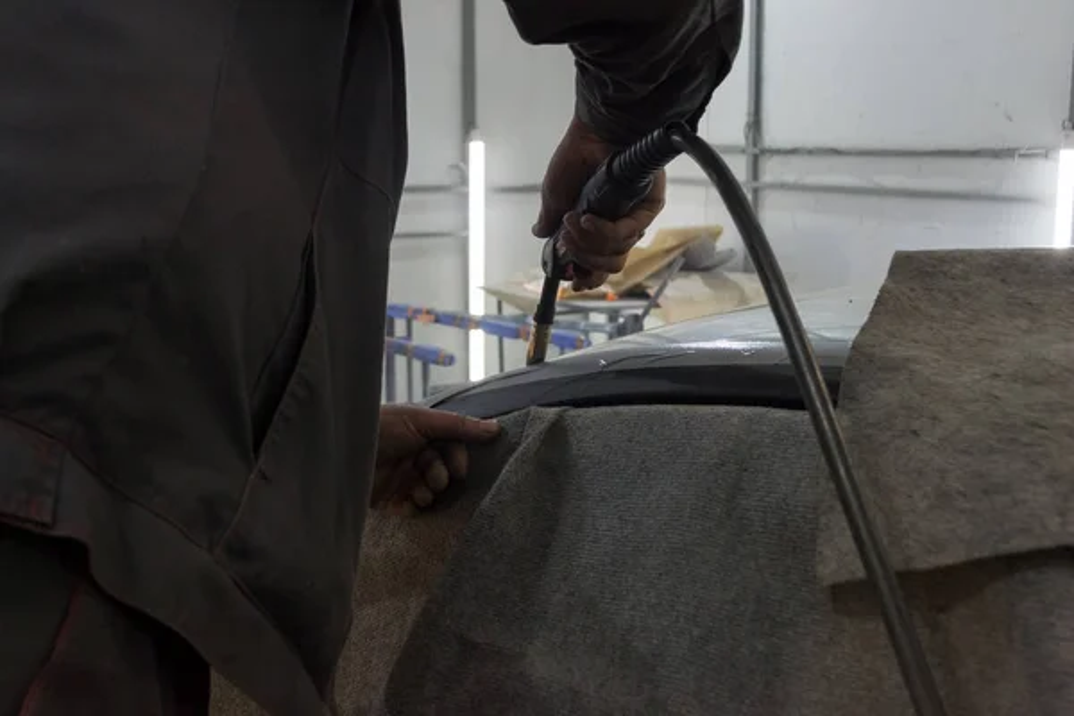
- Looking at this photo, what's the depth of the gray fabric cover seen at 963,410?
A. 2.6 m B. 1.8 m C. 3.8 m
- B.
- Please determine how far apart the car body panel seen at 681,364 and the gray fabric cover seen at 963,410 are.
A. 0.6 m B. 0.8 m
- A.
- From this vantage point, how far off is the car body panel?
A. 0.8 m B. 2.3 m C. 1.4 m D. 0.5 m
- B.
